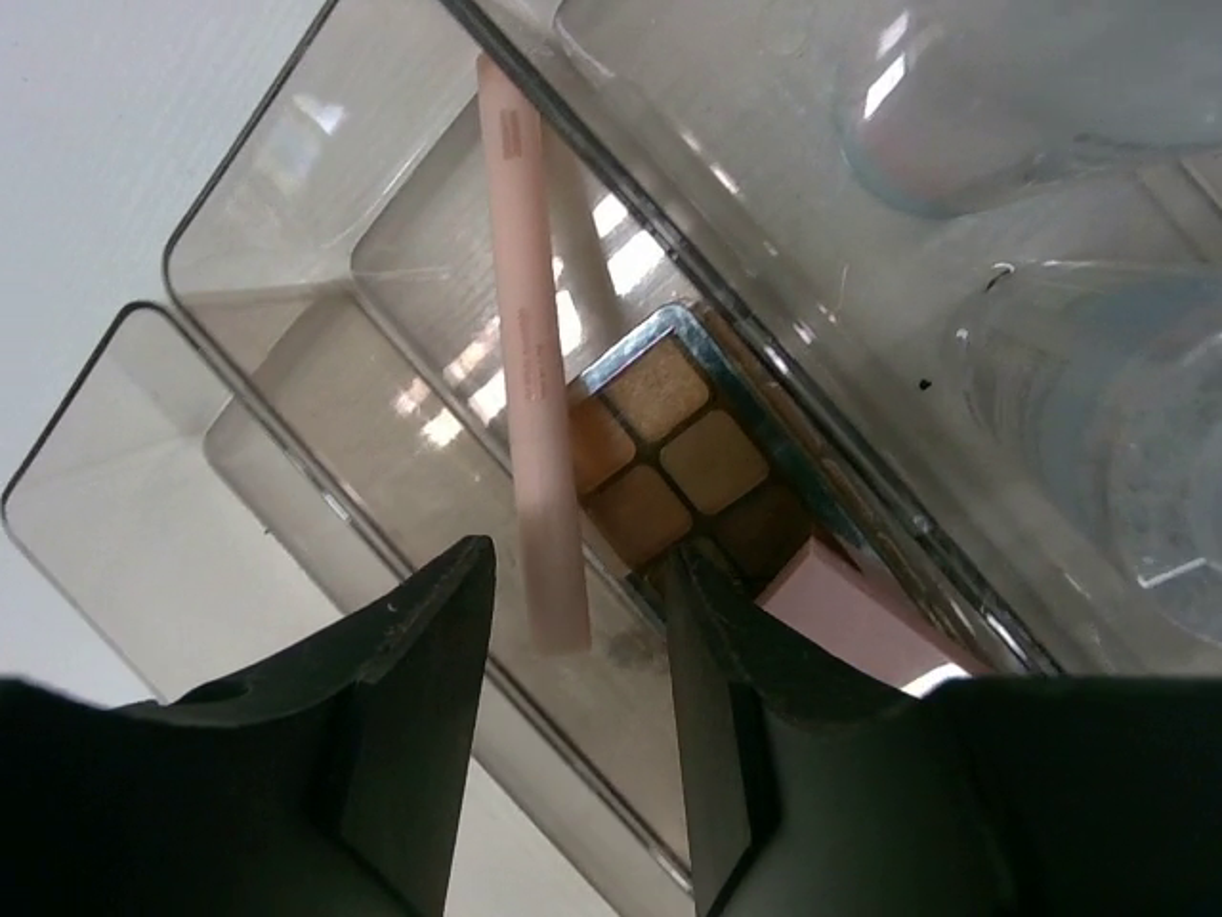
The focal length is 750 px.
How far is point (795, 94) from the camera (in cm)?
15.8
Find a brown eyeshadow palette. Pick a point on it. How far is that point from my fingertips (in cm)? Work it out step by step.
Where the fingertips would meet: pixel (575, 555), depth ≈ 14.9 cm
Brown eyeshadow palette: pixel (682, 457), depth ≈ 16.5 cm
Forward = object depth − fingertip depth = 16.5 − 14.9 = 1.6 cm
Right of the fingertips ≈ 2.3 cm
Down from the fingertips ≈ -2.0 cm
Straight-line distance = √(forward² + right² + down²) = √(1.6² + 2.3² + (-2.0)²) = 3.4 cm
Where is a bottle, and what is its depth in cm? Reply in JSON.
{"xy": [1117, 430], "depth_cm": 8.7}
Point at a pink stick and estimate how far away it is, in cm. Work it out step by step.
Position in the image: (531, 383)
Edge pixels: (504, 75), (561, 654)
Size in the image = √((561 − 504)² + (654 − 75)²) = 582 px
Real size ≈ 11.7 cm
Depth = focal length × real size / size in the image = 750 × 11.7 / 582 = 15.1 cm
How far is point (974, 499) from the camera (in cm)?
17.1
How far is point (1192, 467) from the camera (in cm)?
7.6
